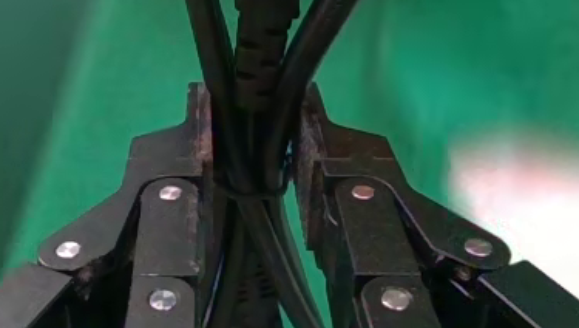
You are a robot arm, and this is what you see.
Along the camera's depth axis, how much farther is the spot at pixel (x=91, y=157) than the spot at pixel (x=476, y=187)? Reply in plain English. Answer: Close to 3.2 in.
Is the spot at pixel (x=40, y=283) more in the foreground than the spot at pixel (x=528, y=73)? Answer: Yes.
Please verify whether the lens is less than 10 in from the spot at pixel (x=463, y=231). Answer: Yes.
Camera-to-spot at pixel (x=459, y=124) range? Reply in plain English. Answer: It's roughly 12.2 in from the lens.
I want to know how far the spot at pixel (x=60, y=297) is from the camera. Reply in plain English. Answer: I'd estimate 3.9 in.
